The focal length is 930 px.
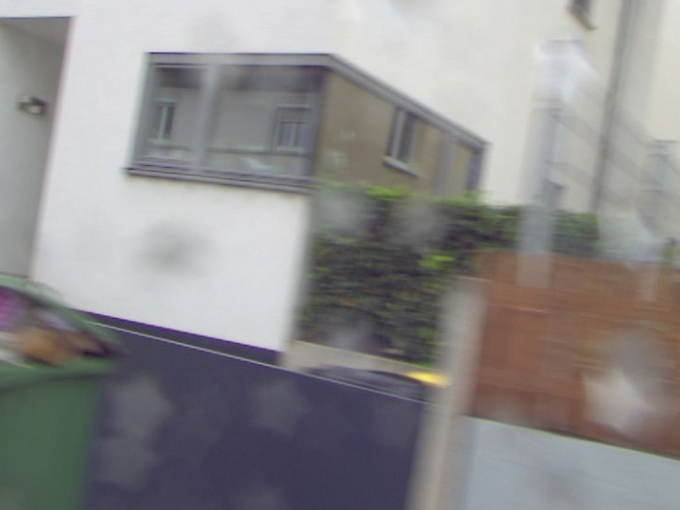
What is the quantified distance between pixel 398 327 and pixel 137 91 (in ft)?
10.4

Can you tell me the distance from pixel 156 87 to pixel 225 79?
773 mm

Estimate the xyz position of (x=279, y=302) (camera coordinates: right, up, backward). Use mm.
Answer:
(-436, -339, -6821)

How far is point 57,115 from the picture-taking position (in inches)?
387

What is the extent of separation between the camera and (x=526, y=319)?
3.63 meters

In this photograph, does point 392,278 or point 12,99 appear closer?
point 392,278

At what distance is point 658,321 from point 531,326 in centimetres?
53

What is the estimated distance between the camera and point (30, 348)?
10.7ft

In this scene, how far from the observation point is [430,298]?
20.3 feet

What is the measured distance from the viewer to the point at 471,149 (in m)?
8.80

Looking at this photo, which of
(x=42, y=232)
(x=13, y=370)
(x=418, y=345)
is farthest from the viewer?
(x=42, y=232)

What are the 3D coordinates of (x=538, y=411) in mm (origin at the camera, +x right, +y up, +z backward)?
(771, -579, -3521)

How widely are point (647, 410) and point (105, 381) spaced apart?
2.02m

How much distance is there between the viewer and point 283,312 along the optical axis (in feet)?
22.3

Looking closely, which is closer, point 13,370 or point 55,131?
point 13,370

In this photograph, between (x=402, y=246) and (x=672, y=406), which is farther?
(x=402, y=246)

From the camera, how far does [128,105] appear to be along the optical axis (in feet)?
26.1

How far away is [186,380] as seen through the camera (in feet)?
15.1

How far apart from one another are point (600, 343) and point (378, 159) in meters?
12.8

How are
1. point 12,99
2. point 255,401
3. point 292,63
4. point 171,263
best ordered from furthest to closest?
point 12,99, point 171,263, point 292,63, point 255,401

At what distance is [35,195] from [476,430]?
716 centimetres

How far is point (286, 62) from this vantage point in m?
7.02

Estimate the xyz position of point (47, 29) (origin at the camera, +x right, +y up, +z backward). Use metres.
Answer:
(-2.80, 2.08, -9.14)
